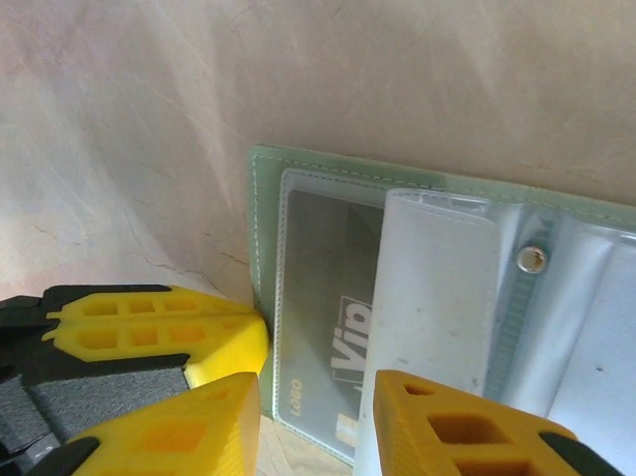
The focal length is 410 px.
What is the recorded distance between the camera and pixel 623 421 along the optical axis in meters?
0.086

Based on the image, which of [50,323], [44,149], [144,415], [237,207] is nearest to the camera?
[144,415]

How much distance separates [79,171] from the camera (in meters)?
0.189

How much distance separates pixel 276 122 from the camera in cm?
12.3

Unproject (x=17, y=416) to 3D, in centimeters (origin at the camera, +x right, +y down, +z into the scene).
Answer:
(-7.2, 4.3, 9.5)

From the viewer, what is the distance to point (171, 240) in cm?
16.5

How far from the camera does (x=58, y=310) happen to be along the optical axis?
0.395ft

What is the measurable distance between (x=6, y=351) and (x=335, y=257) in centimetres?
9.2

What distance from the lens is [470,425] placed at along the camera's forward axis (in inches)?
2.82

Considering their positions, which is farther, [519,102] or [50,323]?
[50,323]

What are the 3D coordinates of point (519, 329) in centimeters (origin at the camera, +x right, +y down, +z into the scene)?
(4.6, 2.1, 9.3)

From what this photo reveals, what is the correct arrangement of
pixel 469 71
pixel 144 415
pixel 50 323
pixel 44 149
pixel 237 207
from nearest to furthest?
pixel 144 415, pixel 469 71, pixel 50 323, pixel 237 207, pixel 44 149

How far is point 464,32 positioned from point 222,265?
0.108 meters

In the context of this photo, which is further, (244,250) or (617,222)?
(244,250)

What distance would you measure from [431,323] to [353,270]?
0.026m

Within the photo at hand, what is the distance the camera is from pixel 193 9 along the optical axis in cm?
12.8

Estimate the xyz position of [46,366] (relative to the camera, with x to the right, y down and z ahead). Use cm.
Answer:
(-6.7, 3.2, 9.8)

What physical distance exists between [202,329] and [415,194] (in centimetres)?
7.6

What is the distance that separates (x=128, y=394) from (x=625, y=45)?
13.1cm

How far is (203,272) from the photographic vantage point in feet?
0.525

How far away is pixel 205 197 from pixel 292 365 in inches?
2.65

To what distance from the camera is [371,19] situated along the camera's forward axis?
0.327ft

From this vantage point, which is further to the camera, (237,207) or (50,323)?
(237,207)
